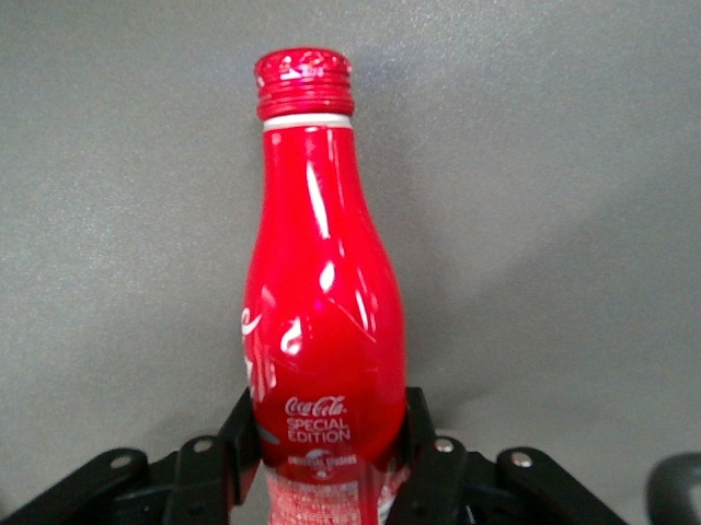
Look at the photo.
distance from camera to the spot at pixel (53, 410) in cm? -> 16.8 cm
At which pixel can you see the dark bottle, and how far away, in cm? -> not in the image
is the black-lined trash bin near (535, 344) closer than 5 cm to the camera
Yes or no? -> not in frame
Give me the depth of the spot at pixel (280, 37). Use cm. -> 14.7 cm
At which pixel can you see the bottle, and how far away, in cm? -> (324, 317), 11.7 cm
